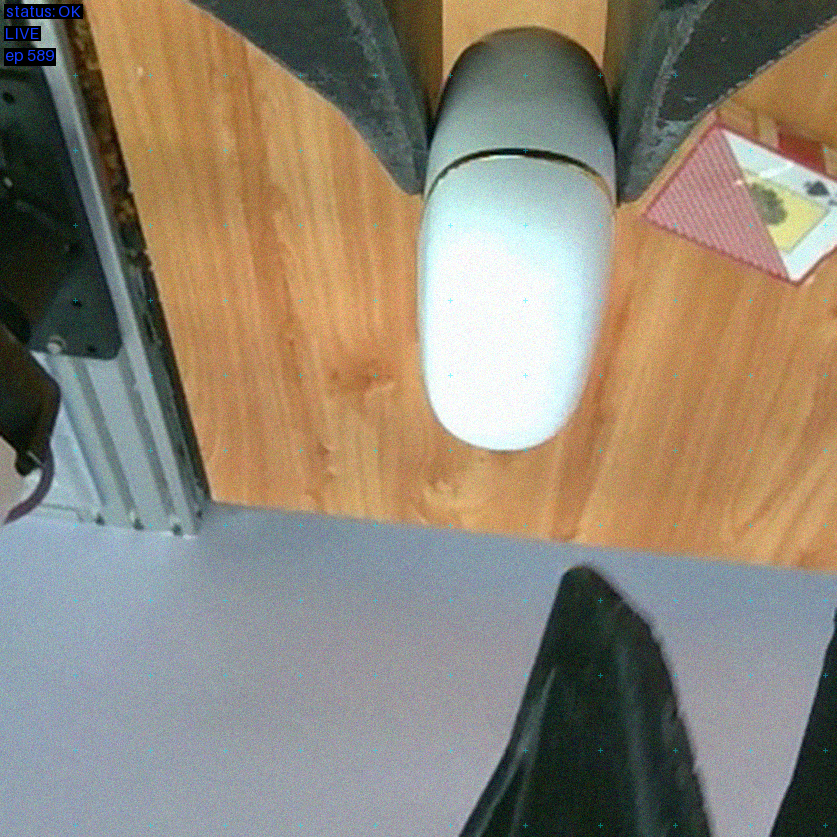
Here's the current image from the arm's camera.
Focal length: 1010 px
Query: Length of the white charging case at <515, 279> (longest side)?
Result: about 5.0 cm
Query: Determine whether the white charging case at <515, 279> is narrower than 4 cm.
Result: yes
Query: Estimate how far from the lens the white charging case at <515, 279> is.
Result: about 10.7 cm
